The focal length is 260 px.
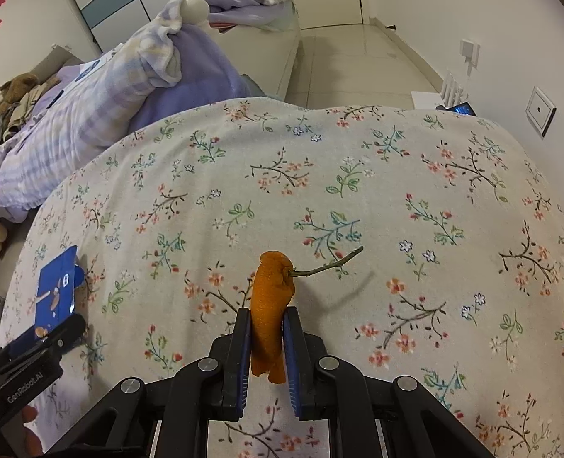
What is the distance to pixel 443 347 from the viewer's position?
0.12 meters

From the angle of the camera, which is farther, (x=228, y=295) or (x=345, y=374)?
(x=228, y=295)

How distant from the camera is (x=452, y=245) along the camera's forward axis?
14.9 centimetres

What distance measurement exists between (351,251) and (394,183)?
0.230ft

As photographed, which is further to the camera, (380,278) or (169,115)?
(169,115)

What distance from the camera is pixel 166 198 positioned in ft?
0.71

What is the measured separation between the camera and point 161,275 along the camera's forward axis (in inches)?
6.91

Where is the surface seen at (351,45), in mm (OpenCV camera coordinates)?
(477, -1246, 1355)

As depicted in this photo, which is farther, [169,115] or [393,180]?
[169,115]

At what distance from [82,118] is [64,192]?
120 mm

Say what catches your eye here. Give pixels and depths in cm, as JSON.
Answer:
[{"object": "orange peel", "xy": [271, 307], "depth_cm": 10.2}, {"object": "blue box", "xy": [57, 287], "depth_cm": 17.0}]

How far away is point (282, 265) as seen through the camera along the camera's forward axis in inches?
4.53

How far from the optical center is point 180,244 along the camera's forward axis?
188 millimetres

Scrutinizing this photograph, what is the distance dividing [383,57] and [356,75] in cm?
40.1

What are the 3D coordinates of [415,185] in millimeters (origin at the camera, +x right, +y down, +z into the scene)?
(105, -36, 180)

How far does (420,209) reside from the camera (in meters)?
0.17

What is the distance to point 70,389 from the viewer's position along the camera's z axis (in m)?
0.13

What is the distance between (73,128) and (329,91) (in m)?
0.94
